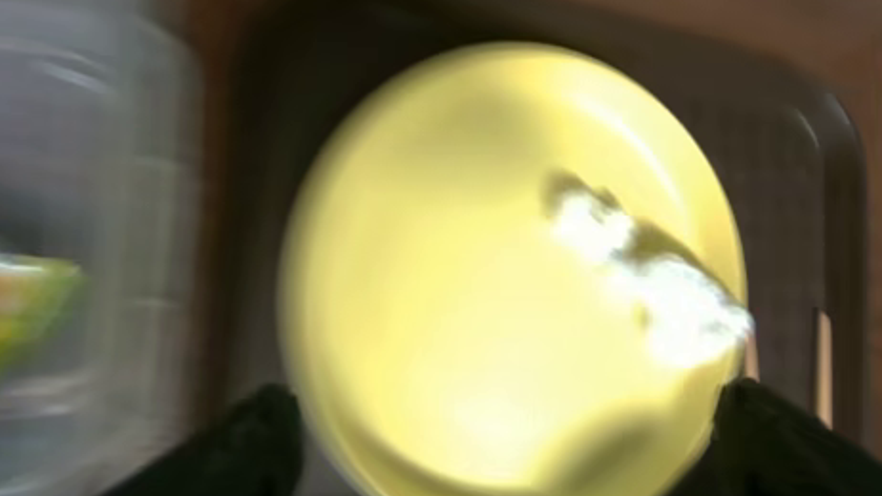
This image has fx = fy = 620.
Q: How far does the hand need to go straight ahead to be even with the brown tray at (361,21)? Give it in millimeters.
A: 172
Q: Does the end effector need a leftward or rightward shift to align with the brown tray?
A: left
